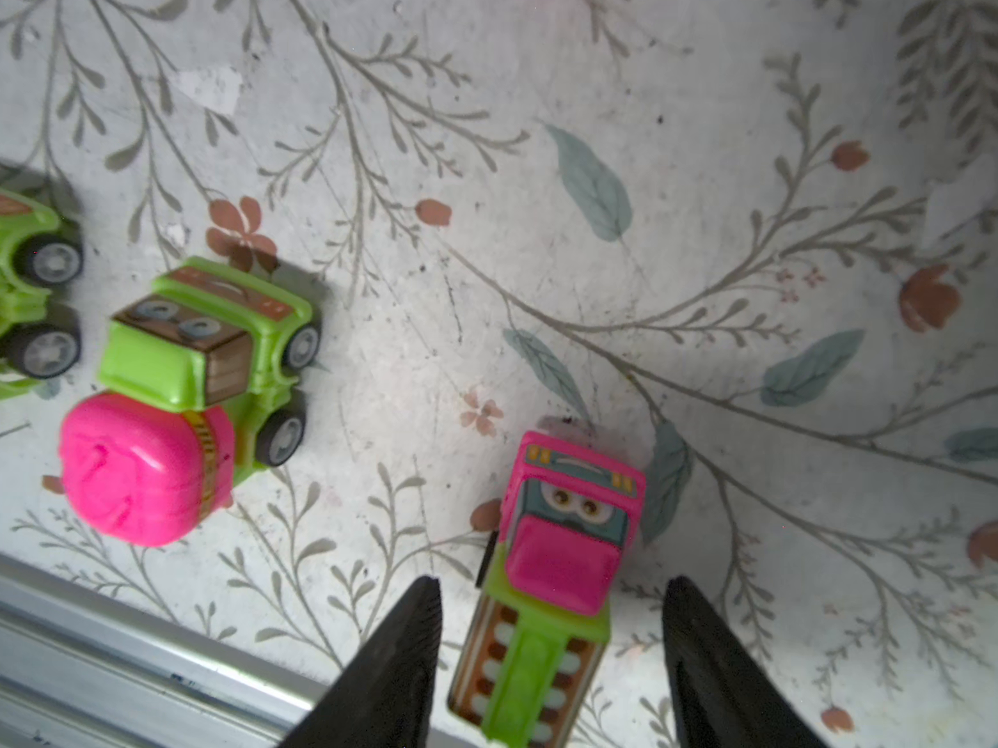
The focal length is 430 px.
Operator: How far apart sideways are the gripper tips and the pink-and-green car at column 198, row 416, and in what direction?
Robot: Just about 6.9 cm to the left.
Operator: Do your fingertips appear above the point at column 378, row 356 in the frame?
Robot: No.
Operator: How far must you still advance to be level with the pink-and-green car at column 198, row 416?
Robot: The pink-and-green car at column 198, row 416 is 1.0 cm ahead.
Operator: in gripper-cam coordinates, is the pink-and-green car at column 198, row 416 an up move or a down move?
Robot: Shift up.
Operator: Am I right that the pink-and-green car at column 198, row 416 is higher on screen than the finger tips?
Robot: Yes.
